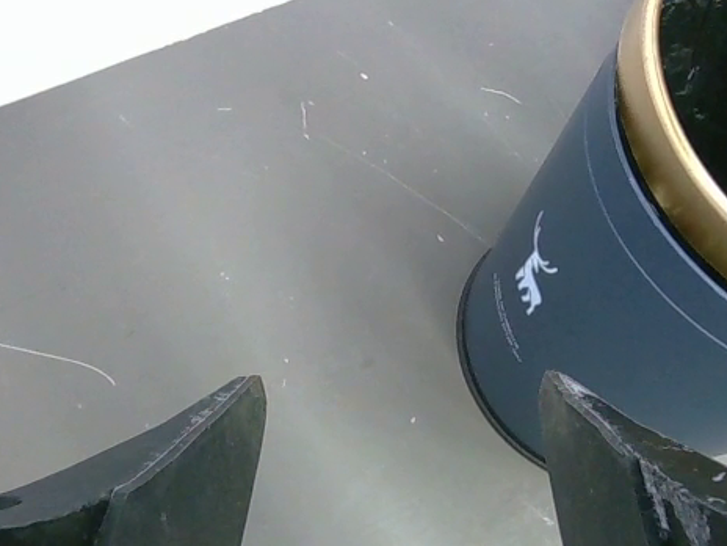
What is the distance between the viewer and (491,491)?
1.435ft

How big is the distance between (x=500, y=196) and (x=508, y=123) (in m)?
0.086

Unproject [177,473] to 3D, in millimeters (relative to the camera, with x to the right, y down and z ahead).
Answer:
(-29, 31, 94)

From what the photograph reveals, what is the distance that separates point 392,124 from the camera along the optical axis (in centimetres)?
57.9

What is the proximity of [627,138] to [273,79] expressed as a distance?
413 millimetres

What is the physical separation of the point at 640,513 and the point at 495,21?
2.138 feet

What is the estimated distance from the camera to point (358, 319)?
489 mm

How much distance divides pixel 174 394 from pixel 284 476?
101 mm

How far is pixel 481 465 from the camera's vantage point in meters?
0.445

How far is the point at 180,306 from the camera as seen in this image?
48.1 centimetres

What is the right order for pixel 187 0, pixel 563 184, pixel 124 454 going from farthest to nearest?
pixel 187 0
pixel 563 184
pixel 124 454

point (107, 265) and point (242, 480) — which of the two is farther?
point (107, 265)

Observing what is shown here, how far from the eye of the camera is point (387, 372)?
472 millimetres

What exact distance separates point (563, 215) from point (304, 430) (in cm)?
25.6

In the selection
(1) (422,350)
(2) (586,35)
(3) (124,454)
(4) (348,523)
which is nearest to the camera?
(3) (124,454)

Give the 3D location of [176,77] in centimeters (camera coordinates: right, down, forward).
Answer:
(-17.1, -17.8, 58.0)

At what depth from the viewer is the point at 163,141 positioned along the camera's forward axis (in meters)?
0.547

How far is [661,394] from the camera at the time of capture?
0.897 feet

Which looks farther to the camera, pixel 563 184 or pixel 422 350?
pixel 422 350

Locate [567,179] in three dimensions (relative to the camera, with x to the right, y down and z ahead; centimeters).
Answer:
(9.4, -4.3, 27.9)

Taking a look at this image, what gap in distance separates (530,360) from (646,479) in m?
0.272

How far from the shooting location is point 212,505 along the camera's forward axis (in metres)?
0.110

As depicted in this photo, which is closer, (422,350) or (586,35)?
(422,350)
